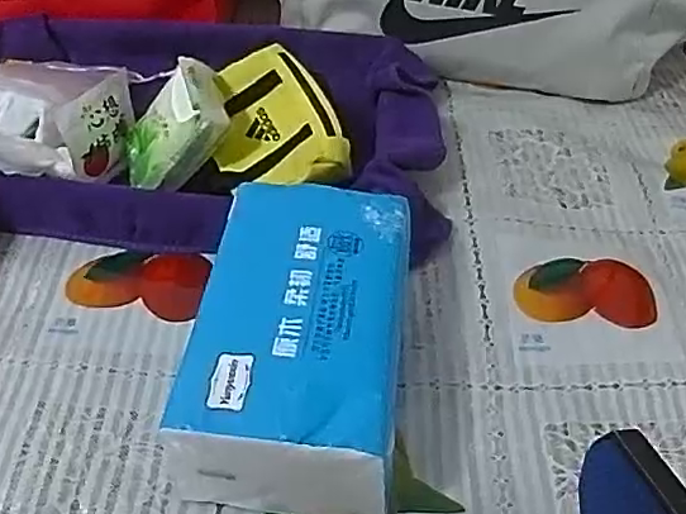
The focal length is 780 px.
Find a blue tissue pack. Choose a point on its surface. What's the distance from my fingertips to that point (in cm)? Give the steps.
Where the fingertips would meet: at (263, 425), depth ≈ 12.9 cm
Blue tissue pack: at (279, 414), depth ≈ 28.7 cm
Ahead = object depth - fingertip depth = 28.7 - 12.9 = 15.8 cm
Right of the fingertips ≈ 0.7 cm
Down from the fingertips ≈ 4.0 cm
Distance = √(ahead² + right² + down²) = √(15.8² + 0.7² + 4.0²) = 16.3 cm
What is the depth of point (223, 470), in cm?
29.8
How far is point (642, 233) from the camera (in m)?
0.434
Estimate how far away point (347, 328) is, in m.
0.316
